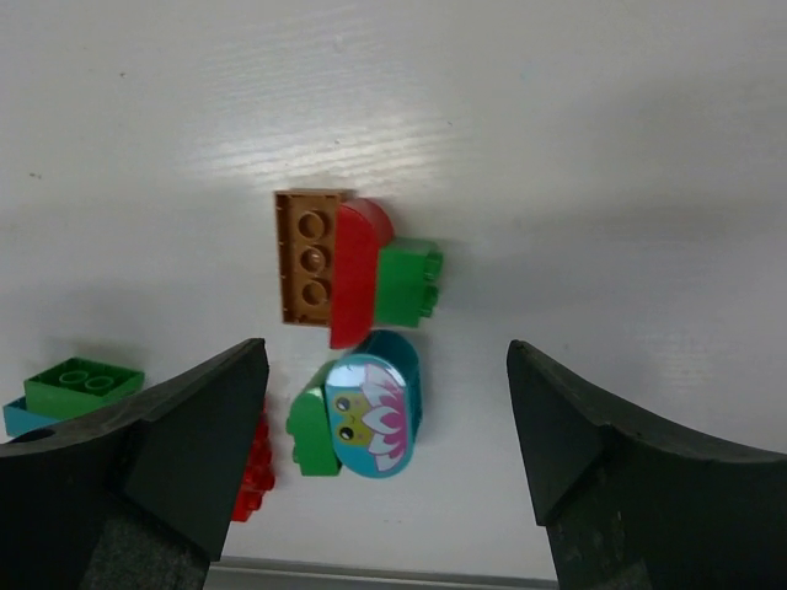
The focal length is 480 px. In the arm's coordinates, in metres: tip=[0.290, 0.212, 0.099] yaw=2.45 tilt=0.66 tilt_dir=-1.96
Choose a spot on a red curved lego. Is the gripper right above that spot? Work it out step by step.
Red curved lego: pixel (364, 228)
Going straight down, the gripper lands at: (419, 308)
Error right in the picture ≈ -0.023 m
Error up in the picture ≈ 0.033 m
Picture right, in the arm's axes = (cos(yaw), sin(yaw)) = (cos(2.45), sin(2.45)) = (-0.770, 0.638)
Picture up, in the arm's axes = (-sin(yaw), cos(yaw)) = (-0.638, -0.770)
Move = error right × picture right + error up × picture up = -0.023 × (-0.770, 0.638) + 0.033 × (-0.638, -0.770) = (-0.003, -0.040) m
New position = tip + move = (0.290, 0.212) + (-0.003, -0.040) = (0.287, 0.172) m
Distance to move = √((-0.003)² + (-0.040)²) = 0.040 m
Lined up (within 0.02 m)? 0.040 ≥ 0.02, so no
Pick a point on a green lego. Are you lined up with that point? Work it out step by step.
Green lego: pixel (80, 386)
Going straight down, the gripper lands at: (419, 308)
Error right in the picture ≈ -0.188 m
Error up in the picture ≈ -0.058 m
Picture right, in the arm's axes = (cos(yaw), sin(yaw)) = (cos(2.45), sin(2.45)) = (-0.770, 0.638)
Picture up, in the arm's axes = (-sin(yaw), cos(yaw)) = (-0.638, -0.770)
Move = error right × picture right + error up × picture up = -0.188 × (-0.770, 0.638) + (-0.058) × (-0.638, -0.770) = (0.182, -0.075) m
New position = tip + move = (0.290, 0.212) + (0.182, -0.075) = (0.472, 0.137) m
Distance to move = √(0.182² + (-0.075)²) = 0.197 m
Lined up (within 0.02 m)? 0.197 ≥ 0.02, so no
